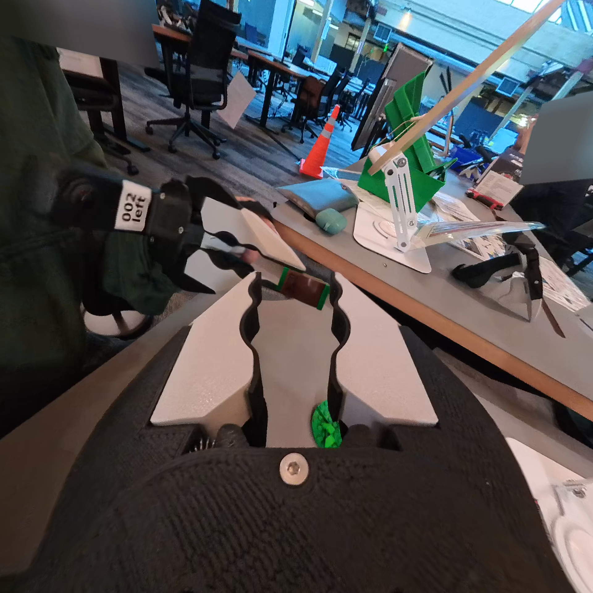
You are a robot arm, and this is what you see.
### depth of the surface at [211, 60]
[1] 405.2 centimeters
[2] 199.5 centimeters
2

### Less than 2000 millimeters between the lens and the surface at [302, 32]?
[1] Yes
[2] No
2

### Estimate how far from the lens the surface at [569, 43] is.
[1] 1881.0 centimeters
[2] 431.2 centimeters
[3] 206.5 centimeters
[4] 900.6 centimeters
2

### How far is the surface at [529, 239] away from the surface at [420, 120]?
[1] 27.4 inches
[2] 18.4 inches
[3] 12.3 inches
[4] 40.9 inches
3

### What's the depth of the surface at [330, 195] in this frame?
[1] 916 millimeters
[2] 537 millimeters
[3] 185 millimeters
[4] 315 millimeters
2

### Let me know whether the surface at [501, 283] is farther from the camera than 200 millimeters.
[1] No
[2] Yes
2

